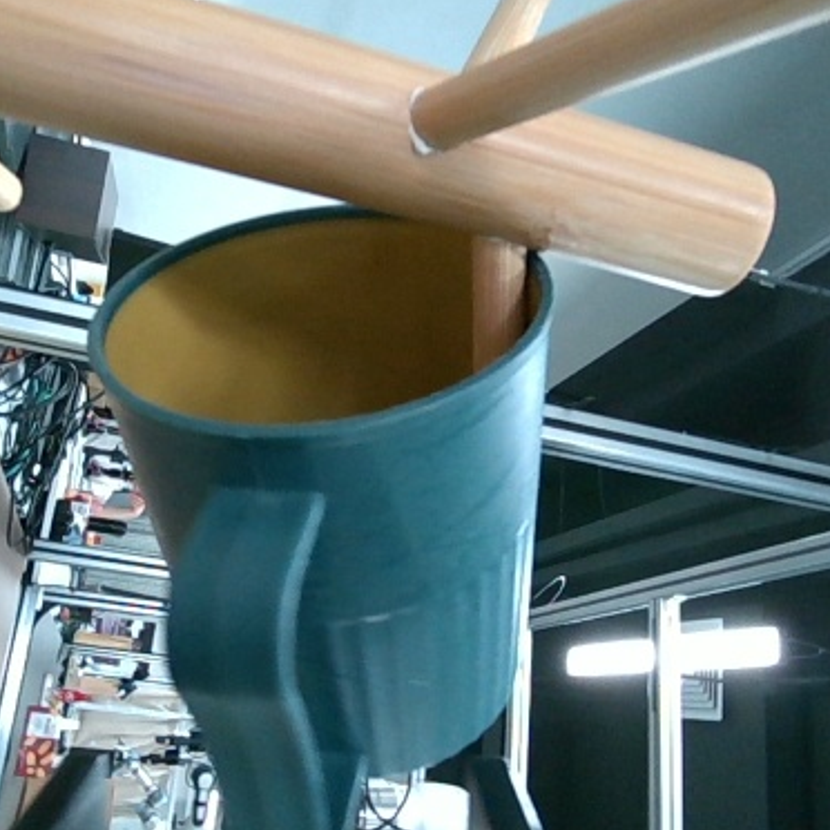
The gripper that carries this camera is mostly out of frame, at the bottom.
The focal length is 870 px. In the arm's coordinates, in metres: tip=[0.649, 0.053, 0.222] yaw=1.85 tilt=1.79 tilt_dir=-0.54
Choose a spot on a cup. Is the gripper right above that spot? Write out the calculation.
Cup: pixel (340, 478)
Spot straight below the gripper: (289, 791)
Gap right in the picture ~ 0.062 m
Gap up in the picture ~ -0.029 m, ignoring height (the point only appears above the landing spot because of the viewpoint)
Picture right, in the arm's axes = (cos(yaw), sin(yaw)) = (cos(1.85), sin(1.85)) = (-0.276, 0.961)
Picture up, in the arm's axes = (-sin(yaw), cos(yaw)) = (-0.961, -0.276)
Move = gap right * picture right + gap up * picture up = 0.062 * (-0.276, 0.961) + (-0.029) * (-0.961, -0.276) = (0.011, 0.068) m
Target = tip + move = (0.649, 0.053) + (0.011, 0.068) = (0.660, 0.121) m
Length of the move = sqrt(0.011**2 + 0.068**2) = 0.069 m
Lined up (within 0.02 m)? 0.069 >= 0.02, so no
